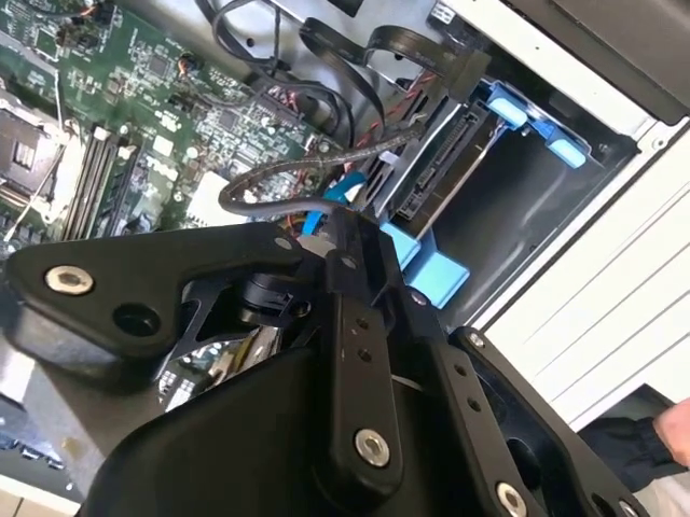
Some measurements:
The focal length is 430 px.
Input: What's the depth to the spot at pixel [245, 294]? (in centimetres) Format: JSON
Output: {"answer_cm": 10.6}
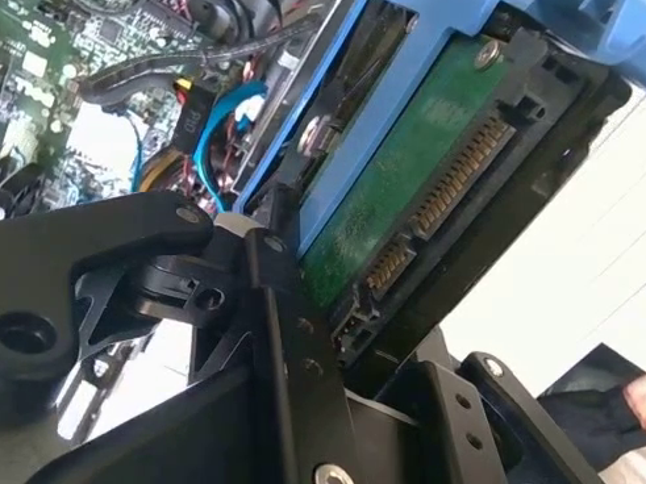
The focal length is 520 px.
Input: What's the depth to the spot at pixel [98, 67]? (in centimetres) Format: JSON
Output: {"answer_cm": 33.8}
